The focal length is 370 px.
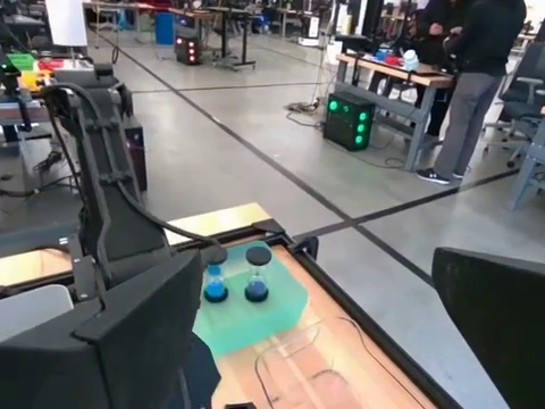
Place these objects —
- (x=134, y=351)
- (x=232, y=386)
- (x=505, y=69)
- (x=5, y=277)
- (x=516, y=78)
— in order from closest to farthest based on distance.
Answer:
(x=134, y=351) → (x=232, y=386) → (x=5, y=277) → (x=505, y=69) → (x=516, y=78)

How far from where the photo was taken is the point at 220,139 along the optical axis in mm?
3735

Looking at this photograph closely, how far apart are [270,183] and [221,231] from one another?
2103 mm

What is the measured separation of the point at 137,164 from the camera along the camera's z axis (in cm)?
259.2

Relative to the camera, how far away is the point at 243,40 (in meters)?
6.051

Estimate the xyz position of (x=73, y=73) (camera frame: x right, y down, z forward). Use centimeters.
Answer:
(-24.1, -15.9, 45.2)

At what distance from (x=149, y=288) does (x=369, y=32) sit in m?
4.584

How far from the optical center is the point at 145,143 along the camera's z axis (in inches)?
137.48

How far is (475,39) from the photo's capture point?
2.655 metres

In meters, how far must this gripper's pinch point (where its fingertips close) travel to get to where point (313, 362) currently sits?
0.547

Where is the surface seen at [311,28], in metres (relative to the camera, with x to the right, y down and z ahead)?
(0.652, -2.909, 6.039)

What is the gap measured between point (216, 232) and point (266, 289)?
0.232m

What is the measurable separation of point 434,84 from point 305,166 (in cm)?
129.1

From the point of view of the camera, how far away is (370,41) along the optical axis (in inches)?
150.73

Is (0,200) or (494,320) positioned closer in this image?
(494,320)

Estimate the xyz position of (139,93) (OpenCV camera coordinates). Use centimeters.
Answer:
(-172.8, -143.8, 483.0)

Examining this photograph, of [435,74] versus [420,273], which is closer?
[420,273]

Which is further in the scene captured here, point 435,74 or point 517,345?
point 435,74

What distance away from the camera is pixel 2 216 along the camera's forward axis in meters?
2.073

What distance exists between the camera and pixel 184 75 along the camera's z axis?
566.9cm

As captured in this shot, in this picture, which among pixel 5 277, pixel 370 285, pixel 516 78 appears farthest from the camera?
pixel 516 78

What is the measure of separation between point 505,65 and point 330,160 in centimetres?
158.4

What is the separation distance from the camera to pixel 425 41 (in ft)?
10.534

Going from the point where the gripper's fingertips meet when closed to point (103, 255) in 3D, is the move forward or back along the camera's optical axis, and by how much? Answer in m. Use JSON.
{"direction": "forward", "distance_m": 0.233}

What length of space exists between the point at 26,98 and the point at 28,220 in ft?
2.519

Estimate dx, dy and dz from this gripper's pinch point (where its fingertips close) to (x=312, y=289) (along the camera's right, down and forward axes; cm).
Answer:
(6.7, 15.4, 63.8)

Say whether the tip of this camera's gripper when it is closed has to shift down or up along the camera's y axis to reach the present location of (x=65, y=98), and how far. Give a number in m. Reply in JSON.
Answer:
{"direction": "up", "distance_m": 0.135}
